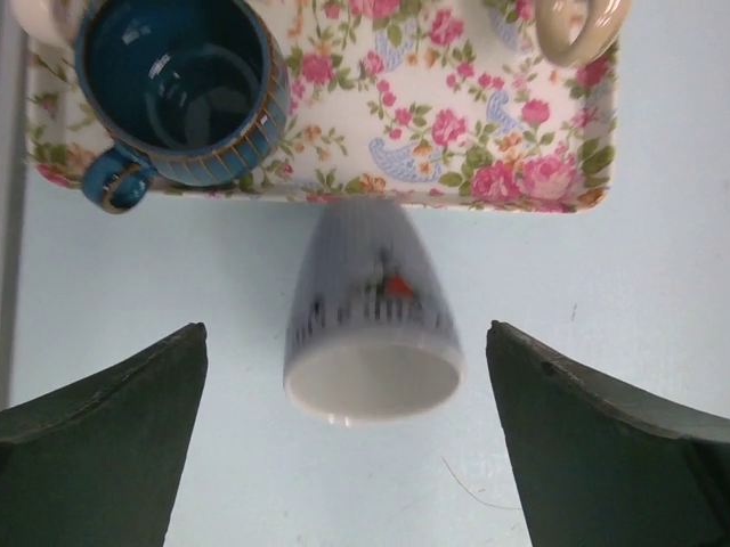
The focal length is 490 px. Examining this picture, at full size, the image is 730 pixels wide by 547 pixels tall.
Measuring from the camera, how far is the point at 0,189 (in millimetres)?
247

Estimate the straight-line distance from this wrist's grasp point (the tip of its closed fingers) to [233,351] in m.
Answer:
0.128

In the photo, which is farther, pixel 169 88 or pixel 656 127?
pixel 656 127

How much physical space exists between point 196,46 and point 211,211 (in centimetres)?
7.9

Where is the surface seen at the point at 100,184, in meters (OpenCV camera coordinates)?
(-0.106, -0.036, 0.194)

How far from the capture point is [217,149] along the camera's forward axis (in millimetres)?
193

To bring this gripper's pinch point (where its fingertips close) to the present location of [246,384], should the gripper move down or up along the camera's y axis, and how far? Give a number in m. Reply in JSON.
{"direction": "down", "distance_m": 0.040}

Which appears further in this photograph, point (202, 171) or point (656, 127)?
point (656, 127)

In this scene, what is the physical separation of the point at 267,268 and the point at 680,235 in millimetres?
233

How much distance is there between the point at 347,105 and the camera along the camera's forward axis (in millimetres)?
259

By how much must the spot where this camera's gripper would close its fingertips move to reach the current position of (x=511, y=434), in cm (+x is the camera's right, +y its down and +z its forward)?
(4.4, 2.3, -1.9)

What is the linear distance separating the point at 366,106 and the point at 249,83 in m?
0.062

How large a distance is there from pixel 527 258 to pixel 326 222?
0.371 feet

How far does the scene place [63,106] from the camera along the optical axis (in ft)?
0.796

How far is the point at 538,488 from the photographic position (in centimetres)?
11.1

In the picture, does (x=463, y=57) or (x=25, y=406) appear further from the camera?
(x=463, y=57)

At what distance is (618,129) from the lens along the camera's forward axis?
0.910 ft

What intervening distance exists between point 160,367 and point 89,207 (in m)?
0.177

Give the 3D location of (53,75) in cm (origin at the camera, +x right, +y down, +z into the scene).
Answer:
(-15.6, -9.9, 23.9)

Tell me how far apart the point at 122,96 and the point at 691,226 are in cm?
30.4

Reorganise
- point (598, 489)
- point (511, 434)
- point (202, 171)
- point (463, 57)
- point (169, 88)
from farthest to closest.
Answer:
point (463, 57) > point (169, 88) > point (202, 171) > point (511, 434) > point (598, 489)

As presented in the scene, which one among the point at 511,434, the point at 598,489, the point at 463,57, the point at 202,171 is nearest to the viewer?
the point at 598,489

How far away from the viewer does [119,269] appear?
0.825ft

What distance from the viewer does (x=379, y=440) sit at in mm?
266

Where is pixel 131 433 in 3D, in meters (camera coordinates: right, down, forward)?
(-0.047, 0.032, 0.097)

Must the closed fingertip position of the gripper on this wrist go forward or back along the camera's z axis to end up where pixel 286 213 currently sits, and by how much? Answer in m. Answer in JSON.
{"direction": "forward", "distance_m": 0.111}

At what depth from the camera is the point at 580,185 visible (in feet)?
0.884
